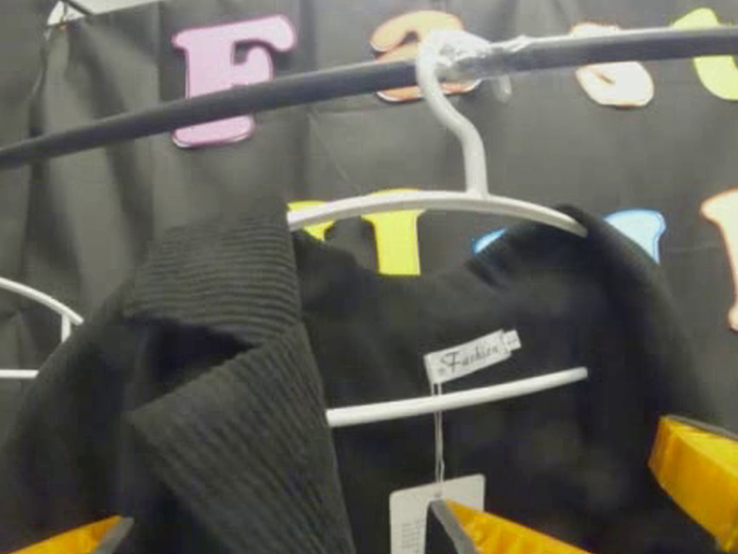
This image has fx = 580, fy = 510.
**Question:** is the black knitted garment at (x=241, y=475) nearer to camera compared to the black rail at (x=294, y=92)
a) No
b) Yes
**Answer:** b

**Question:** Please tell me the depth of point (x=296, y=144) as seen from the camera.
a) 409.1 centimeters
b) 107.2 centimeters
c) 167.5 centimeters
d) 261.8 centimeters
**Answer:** b

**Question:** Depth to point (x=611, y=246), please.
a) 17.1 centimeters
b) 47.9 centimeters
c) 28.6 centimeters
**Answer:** c

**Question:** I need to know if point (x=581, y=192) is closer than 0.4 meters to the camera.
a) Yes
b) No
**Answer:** b

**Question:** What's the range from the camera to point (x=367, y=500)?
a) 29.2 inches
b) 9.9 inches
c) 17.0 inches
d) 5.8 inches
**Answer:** b

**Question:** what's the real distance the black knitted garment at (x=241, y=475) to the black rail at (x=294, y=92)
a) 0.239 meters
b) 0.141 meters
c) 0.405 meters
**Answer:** a

